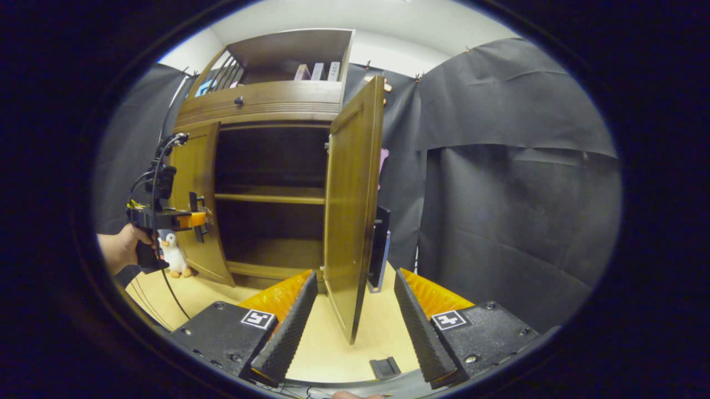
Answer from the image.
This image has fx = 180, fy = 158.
which farther point (330,195) vs point (451,122): point (451,122)
lens-to-point (446,123) distance: 29.2 inches
3D distance between point (416,187) and point (393,323): 37.0 inches
point (393,323) range from camera: 15.7 inches
straight-line distance point (330,195) to point (415,105): 44.9 inches
sensor-to-point (463,96) distance: 23.1 inches
depth reading for point (415,105): 41.5 inches
point (463,96) distance from point (451,122): 7.1 inches
